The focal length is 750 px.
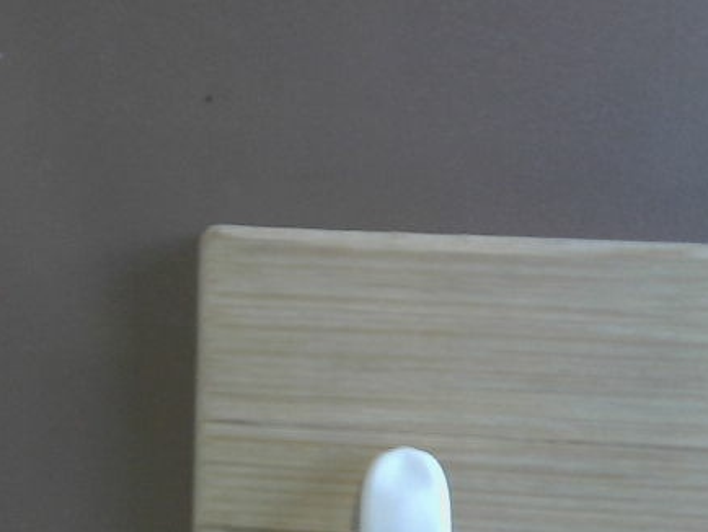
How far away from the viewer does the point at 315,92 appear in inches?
6.76

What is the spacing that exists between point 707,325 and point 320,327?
79mm

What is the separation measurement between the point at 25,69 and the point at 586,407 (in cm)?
14.5

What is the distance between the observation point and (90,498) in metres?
0.176

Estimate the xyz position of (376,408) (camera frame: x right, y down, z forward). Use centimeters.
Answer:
(0.5, 3.0, 15.6)

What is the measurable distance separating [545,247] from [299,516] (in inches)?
2.99

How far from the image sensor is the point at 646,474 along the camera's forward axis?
15.5 centimetres

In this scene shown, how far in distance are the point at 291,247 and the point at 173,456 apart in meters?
0.060

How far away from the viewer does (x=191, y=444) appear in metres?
0.175

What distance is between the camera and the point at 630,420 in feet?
0.509

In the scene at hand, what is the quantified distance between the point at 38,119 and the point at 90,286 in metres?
0.040

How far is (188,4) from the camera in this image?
0.564ft

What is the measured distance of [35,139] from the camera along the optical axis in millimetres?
174

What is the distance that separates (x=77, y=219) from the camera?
17.5 centimetres

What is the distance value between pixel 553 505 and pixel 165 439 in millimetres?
88

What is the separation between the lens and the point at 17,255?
0.175 metres

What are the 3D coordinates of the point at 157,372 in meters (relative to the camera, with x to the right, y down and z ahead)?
(-0.046, 0.025, 0.175)

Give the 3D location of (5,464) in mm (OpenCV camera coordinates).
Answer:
(-83, 47, 177)
